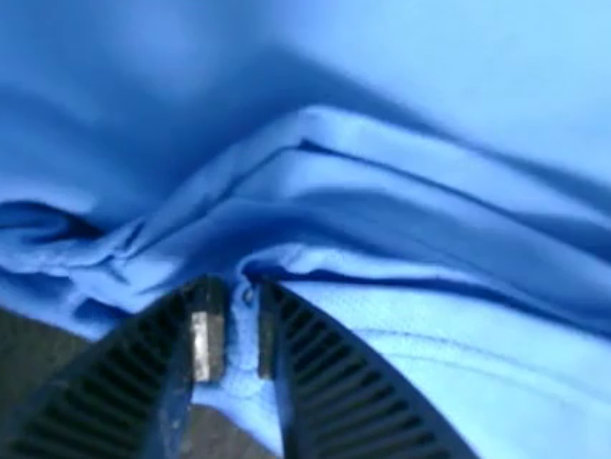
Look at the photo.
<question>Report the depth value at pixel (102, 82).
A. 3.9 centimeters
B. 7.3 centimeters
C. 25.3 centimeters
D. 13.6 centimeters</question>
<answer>D.</answer>
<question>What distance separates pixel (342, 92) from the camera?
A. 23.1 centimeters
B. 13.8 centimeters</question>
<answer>B.</answer>
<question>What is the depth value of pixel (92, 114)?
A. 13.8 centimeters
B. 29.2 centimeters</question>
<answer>A.</answer>
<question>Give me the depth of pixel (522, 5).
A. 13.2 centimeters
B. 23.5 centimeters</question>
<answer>A.</answer>
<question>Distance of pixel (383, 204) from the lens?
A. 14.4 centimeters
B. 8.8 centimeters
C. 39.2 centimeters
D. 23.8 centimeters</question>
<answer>A.</answer>
